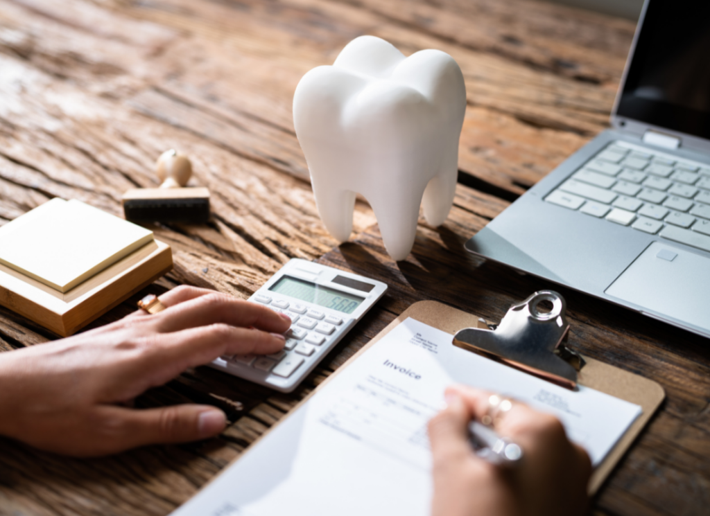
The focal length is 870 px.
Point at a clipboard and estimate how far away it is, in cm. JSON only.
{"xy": [586, 377], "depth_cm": 62.9}
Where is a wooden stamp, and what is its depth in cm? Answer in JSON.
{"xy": [169, 194], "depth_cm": 82.3}
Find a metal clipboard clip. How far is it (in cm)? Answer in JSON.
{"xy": [529, 340], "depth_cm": 63.9}
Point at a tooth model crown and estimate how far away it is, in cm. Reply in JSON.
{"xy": [383, 136], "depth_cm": 66.6}
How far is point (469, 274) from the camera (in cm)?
74.4
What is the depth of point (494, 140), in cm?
99.1
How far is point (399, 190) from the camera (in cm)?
69.2
